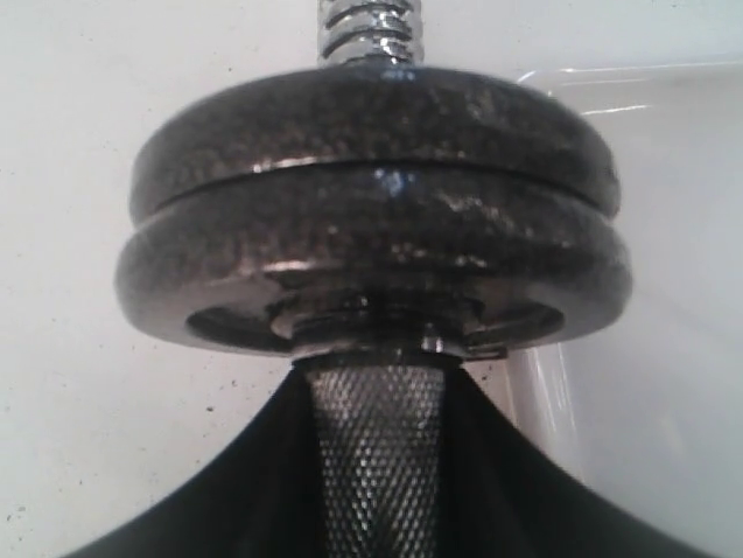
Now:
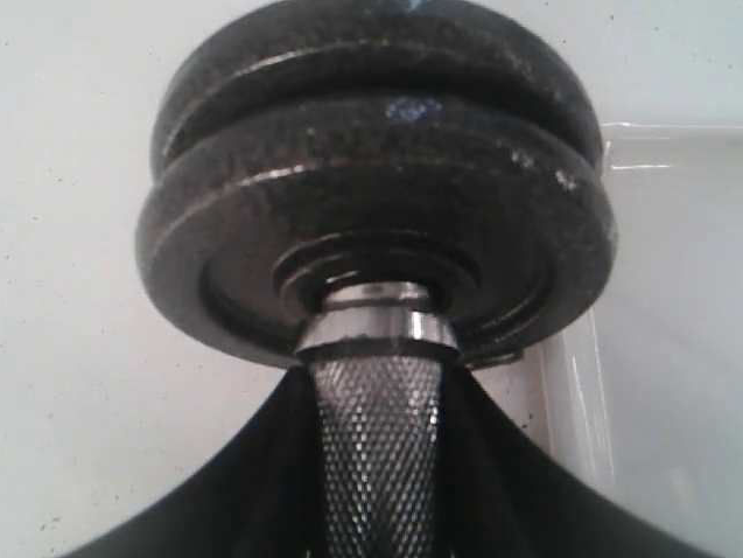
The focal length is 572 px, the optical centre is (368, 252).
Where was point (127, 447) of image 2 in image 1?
[88, 432]
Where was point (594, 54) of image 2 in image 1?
[535, 2]
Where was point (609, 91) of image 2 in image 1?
[552, 39]
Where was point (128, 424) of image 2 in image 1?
[88, 409]
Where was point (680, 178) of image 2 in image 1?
[626, 120]
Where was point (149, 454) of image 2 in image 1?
[111, 437]
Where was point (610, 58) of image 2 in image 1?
[551, 6]
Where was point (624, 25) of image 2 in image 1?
out of view
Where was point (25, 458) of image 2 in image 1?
out of view
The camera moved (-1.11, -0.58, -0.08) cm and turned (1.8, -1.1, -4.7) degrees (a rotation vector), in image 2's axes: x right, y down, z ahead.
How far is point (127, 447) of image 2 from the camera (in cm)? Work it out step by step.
In image 1: (88, 432)
Lens distortion: small
Corrected for the turn = (88, 432) rotated by (-1.8, 1.1, 4.7) degrees = (84, 427)
Disparity in x = 84 - 127 = -43 px
Pixels from centre = 84 - 368 = -284 px
Depth = (focal length * move right - pixels from centre * move ahead) / disparity = (572 * (-1.11) - (-284) * (-0.08)) / (-43) = (-634.92 - 22.72) / (-43) = -657.64 / (-43) = 15.3 cm
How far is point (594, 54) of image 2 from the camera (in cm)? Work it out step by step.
In image 1: (535, 2)
Lens distortion: small
Corrected for the turn = (535, 2) rotated by (-1.8, 1.1, 4.7) degrees = (564, 36)
Disparity in x = 564 - 594 = -30 px
Pixels from centre = 564 - 368 = 196 px
Depth = (focal length * move right - pixels from centre * move ahead) / disparity = (572 * (-1.11) - 196 * (-0.08)) / (-30) = (-634.92 - (-15.68)) / (-30) = -619.24 / (-30) = 20.6 cm
